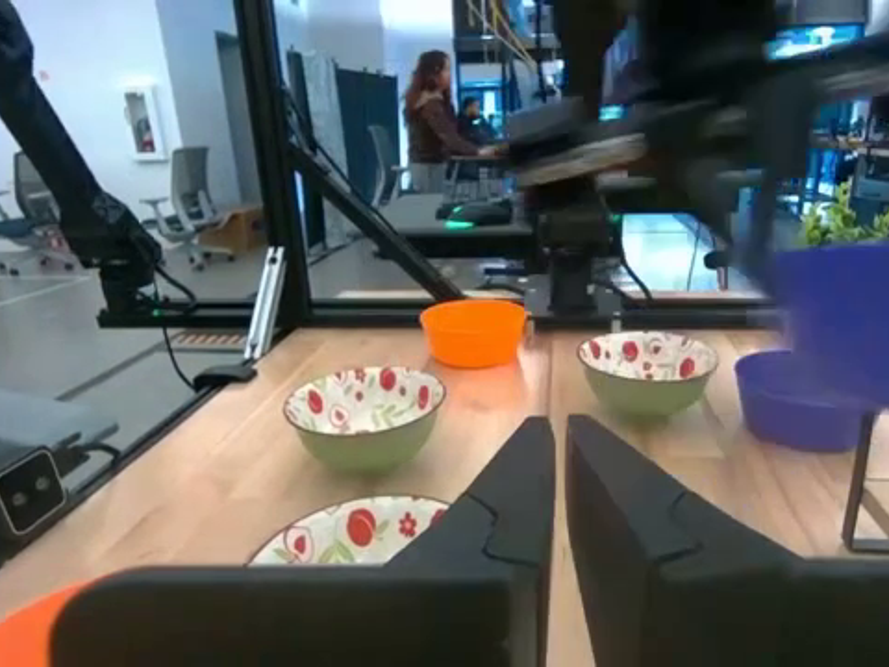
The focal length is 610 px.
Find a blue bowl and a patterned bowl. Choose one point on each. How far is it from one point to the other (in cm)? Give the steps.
Blue bowl: pixel (799, 417), depth ~ 45.3 cm
Patterned bowl: pixel (630, 380), depth ~ 47.4 cm
Gap in the image plane ~ 12.6 cm
Depth gap = 47.4 - 45.3 = 2.1 cm
Straight-line distance = sqrt(gap in the image plane**2 + depth gap**2) = sqrt(12.6**2 + 2.1**2) = 12.8 cm
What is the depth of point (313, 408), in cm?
46.4
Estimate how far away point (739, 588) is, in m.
0.045
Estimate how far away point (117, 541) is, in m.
0.376
